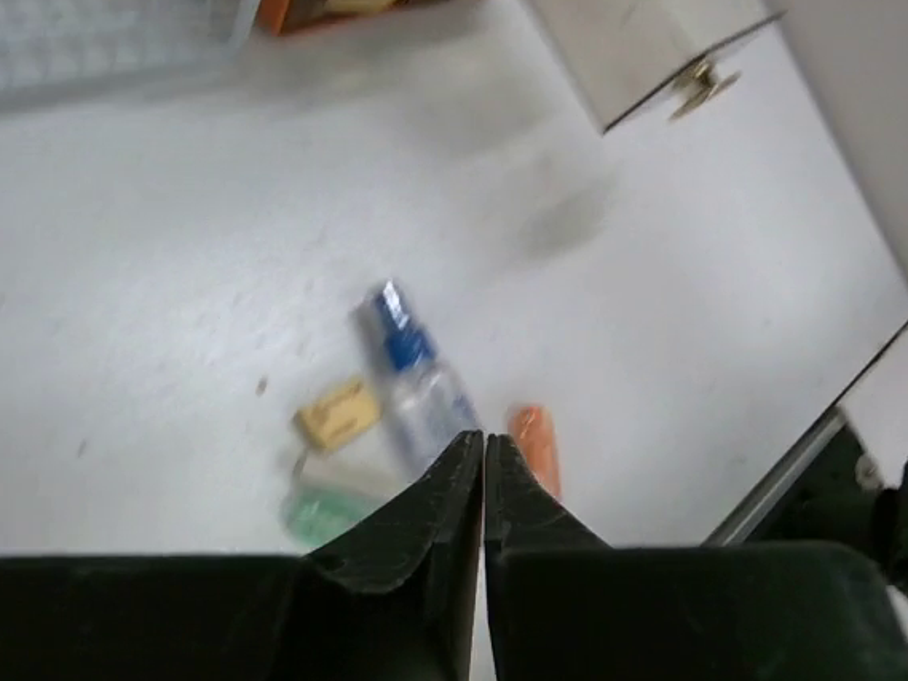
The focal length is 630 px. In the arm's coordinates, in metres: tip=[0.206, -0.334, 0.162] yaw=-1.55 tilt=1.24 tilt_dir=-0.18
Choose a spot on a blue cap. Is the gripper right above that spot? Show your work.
Blue cap: at (407, 343)
Going straight down, the gripper lands at: (326, 500)
Offset right in the image ≈ 0.030 m
Offset up in the image ≈ 0.073 m
Image right, in the arm's axes = (cos(yaw), sin(yaw)) = (cos(-1.55), sin(-1.55)) = (0.021, -1.000)
Image up, in the arm's axes = (-sin(yaw), cos(yaw)) = (1.000, 0.021)
Move = offset right × image right + offset up × image up = 0.030 × (0.021, -1.000) + 0.073 × (1.000, 0.021) = (0.074, -0.028) m
Target = tip + move = (0.206, -0.334) + (0.074, -0.028) = (0.280, -0.362) m
Distance to move = √(0.074² + (-0.028)²) = 0.079 m
Lined up (within 0.02 m)? 0.079 ≥ 0.02, so no
